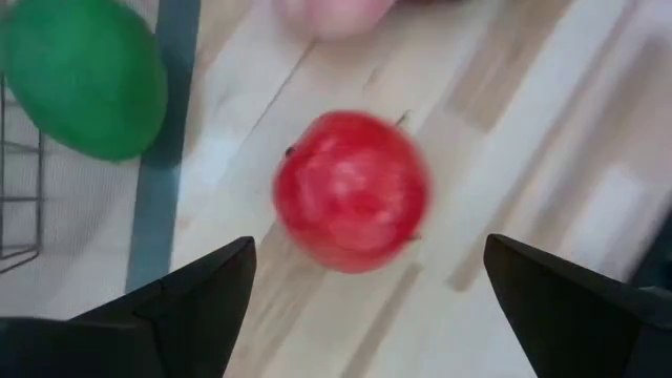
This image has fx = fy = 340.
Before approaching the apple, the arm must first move 0.2 in left and 0.3 in up.
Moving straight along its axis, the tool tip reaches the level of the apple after 1.5 in.
